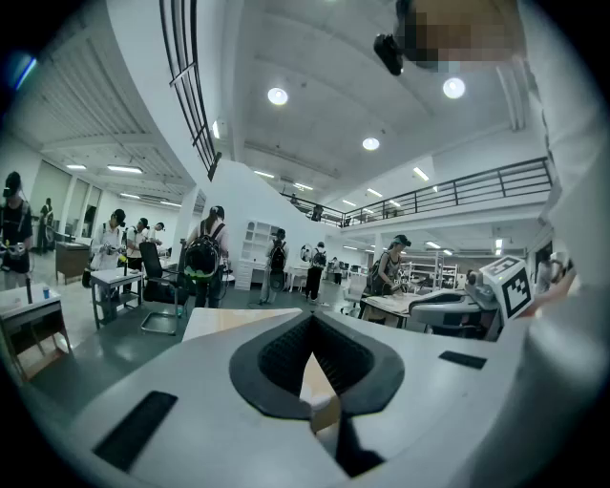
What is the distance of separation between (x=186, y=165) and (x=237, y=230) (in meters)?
2.100

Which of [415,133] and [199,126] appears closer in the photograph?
[199,126]

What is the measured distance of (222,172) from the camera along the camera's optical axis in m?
3.746

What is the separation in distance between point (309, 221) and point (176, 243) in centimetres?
385.8

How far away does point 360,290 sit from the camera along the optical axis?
3.120 metres

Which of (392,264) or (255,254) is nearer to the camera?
(392,264)

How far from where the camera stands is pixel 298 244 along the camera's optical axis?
462.7cm

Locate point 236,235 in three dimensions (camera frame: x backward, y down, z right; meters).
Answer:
(-3.816, -0.237, -1.920)

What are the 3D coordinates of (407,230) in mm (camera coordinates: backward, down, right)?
(-3730, -393, 3033)

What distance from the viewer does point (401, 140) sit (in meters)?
4.046

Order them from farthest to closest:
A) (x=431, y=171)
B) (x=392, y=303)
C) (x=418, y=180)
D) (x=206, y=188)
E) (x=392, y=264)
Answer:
(x=418, y=180) > (x=431, y=171) > (x=206, y=188) > (x=392, y=264) > (x=392, y=303)

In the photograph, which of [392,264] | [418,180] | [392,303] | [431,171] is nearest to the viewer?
[392,303]

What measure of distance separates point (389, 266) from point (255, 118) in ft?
22.021

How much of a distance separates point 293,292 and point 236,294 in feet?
5.414

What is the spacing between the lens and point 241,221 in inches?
153.24

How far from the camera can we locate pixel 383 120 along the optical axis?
11.596ft

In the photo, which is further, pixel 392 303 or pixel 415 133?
pixel 415 133

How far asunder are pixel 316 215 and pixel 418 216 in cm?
433.5

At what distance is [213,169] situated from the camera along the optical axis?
12.047 ft

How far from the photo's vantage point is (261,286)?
161.81 inches

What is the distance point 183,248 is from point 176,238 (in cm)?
62.5

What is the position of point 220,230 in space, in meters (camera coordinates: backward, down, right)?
(-1.500, -0.149, -0.962)

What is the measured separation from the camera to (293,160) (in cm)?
670.1
